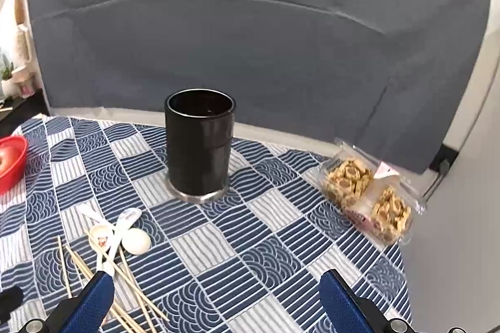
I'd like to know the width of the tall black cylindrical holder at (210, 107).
97 mm
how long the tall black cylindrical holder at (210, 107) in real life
192 mm
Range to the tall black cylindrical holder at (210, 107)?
400 mm
